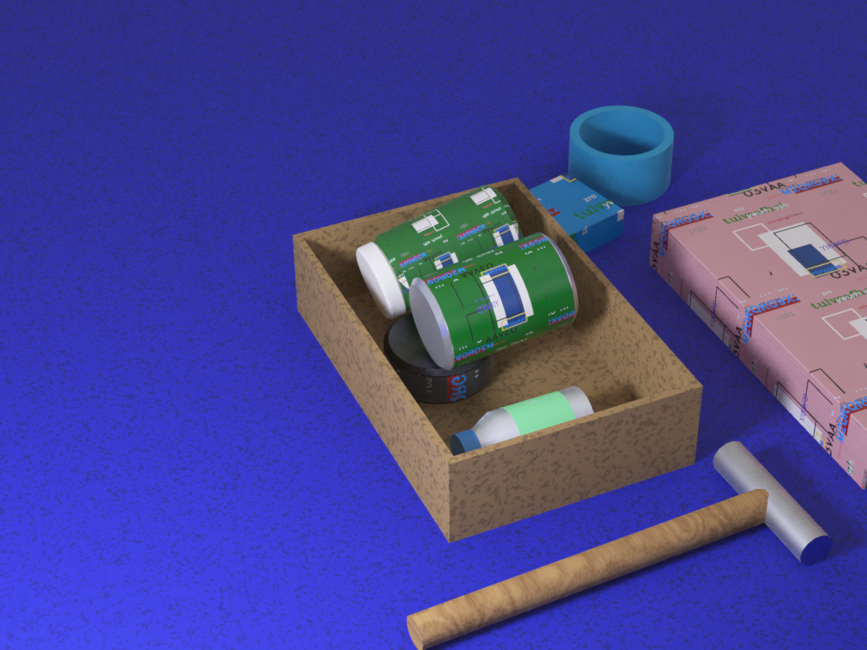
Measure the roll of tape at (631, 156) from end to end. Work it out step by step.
Physical size ~ 9.0 cm
Endpoints: (569, 151), (671, 160)
Apparent size = sqrt((671 - 569)**2 + (160 - 151)**2) = 102 px
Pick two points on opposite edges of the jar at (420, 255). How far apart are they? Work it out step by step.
Physical size ~ 13.0 cm
Endpoints: (369, 290), (505, 199)
Apparent size = sqrt((505 - 369)**2 + (290 - 199)**2) = 164 px
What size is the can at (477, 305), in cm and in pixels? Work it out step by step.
Physical size ~ 12.5 cm
Endpoints: (417, 329), (570, 270)
Apparent size = sqrt((570 - 417)**2 + (329 - 270)**2) = 164 px
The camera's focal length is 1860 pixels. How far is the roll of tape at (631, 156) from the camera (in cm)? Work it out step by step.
Distance = focal length * physical size / apparent size = 1860 * 9.0 / 102 = 164.1 cm
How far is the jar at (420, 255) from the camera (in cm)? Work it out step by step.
Distance = focal length * physical size / apparent size = 1860 * 13.0 / 164 = 147.4 cm
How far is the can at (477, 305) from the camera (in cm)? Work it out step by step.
Distance = focal length * physical size / apparent size = 1860 * 12.5 / 164 = 141.8 cm
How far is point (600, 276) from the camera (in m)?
1.441
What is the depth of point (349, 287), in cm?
153.5
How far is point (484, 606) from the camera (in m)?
1.237
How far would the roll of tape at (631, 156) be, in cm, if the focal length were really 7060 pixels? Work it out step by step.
Distance = focal length * physical size / apparent size = 7060 * 9.0 / 102 = 622.9 cm
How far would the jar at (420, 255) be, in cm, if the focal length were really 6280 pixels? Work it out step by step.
Distance = focal length * physical size / apparent size = 6280 * 13.0 / 164 = 497.8 cm
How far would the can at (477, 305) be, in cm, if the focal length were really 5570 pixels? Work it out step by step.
Distance = focal length * physical size / apparent size = 5570 * 12.5 / 164 = 424.5 cm
